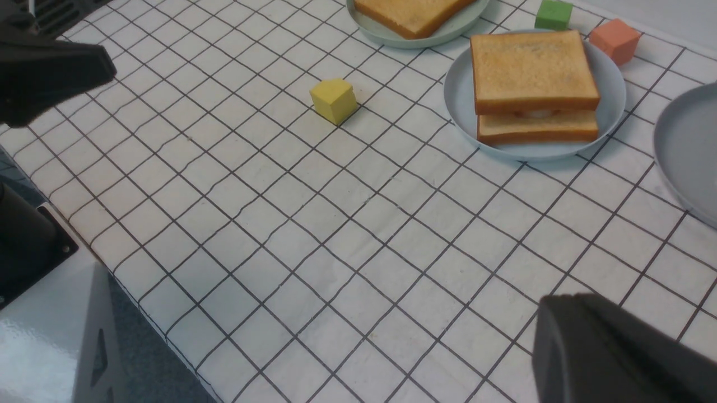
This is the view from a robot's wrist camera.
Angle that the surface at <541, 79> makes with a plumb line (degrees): 82 degrees
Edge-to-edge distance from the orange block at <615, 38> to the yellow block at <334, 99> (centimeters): 26.8 centimetres
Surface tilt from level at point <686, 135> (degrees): 4 degrees
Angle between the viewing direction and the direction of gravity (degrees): 34 degrees
